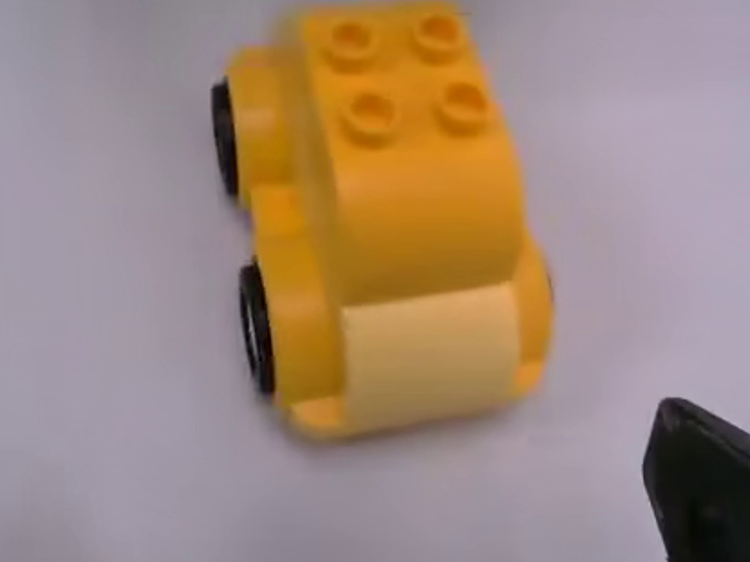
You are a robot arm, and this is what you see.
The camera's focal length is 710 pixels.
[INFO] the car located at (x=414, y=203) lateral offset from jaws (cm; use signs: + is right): 2
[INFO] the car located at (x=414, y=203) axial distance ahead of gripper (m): 0.04
